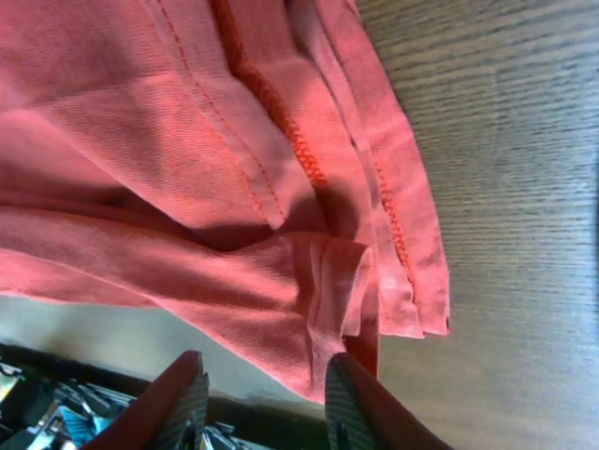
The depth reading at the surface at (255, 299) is 13.3 centimeters.
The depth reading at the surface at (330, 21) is 9.1 centimeters.
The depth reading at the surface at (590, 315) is 14.3 centimeters.
